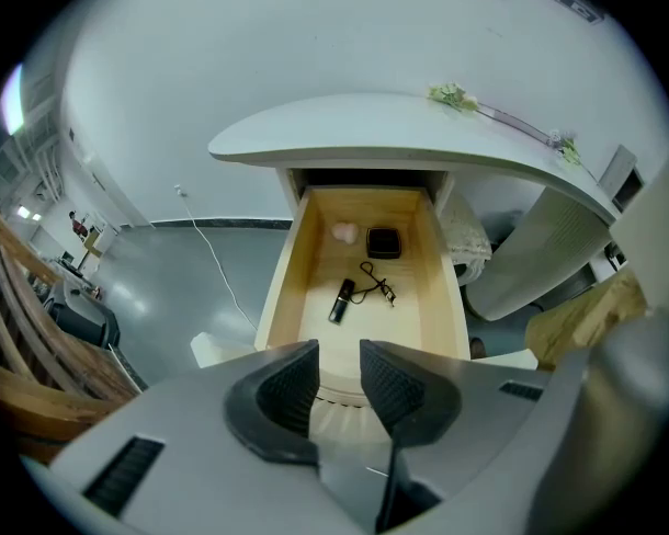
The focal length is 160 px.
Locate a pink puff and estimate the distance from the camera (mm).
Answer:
(346, 232), 318 mm

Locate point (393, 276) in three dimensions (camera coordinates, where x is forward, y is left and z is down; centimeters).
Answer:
(28.6, -10.5, 1.7)

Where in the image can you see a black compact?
[383, 241]

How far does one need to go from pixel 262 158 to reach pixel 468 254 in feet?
1.954

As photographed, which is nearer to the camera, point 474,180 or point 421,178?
point 421,178

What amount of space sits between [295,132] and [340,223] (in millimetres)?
214

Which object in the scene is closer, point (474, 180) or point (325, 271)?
point (325, 271)

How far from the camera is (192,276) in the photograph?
1.045m

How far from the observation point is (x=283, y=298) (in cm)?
19.7

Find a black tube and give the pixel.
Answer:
[341,303]

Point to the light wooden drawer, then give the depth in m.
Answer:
(287, 279), 0.207 m

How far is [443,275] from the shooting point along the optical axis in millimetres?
178

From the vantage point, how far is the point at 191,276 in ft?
3.424

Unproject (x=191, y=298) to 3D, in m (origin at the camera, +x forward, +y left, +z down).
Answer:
(0.959, 1.022, 0.232)

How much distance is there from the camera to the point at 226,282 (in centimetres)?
99.2

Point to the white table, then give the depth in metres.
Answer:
(401, 136), 0.098 metres

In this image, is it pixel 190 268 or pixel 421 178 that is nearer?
pixel 421 178

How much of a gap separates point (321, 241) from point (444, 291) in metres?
0.242

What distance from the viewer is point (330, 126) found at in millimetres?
123

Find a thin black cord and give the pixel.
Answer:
(376,286)

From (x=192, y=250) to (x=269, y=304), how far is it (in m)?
1.534

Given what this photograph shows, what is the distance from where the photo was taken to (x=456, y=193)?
55.8cm

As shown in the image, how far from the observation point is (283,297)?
0.644 feet
